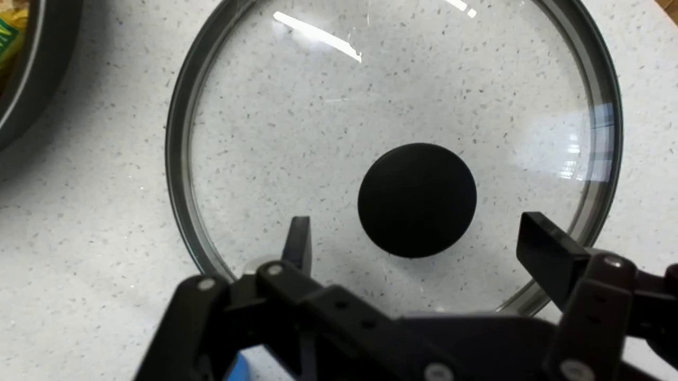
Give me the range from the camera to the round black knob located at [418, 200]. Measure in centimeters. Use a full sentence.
Measured from the camera, the round black knob located at [418, 200] is 18.5 centimeters away.

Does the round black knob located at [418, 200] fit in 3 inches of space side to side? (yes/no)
Yes.

